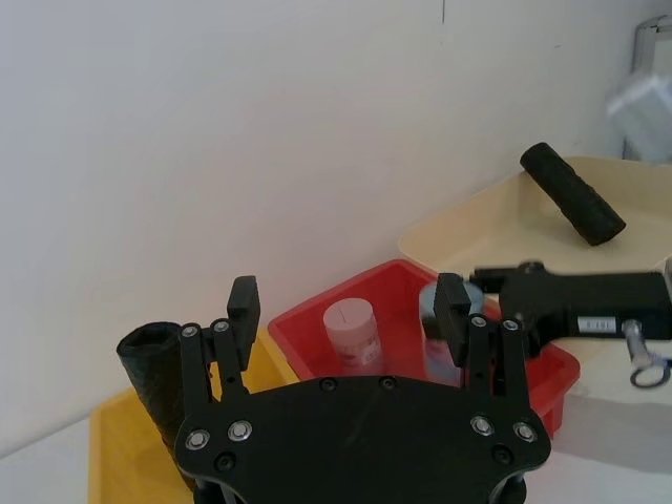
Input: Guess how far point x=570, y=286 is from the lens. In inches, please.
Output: It's 10.5 in away.
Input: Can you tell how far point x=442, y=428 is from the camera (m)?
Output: Its depth is about 0.104 m.
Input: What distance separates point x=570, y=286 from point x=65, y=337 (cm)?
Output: 45.8 cm or so.
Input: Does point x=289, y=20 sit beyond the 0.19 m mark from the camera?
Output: Yes.
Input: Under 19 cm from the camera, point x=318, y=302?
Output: No.
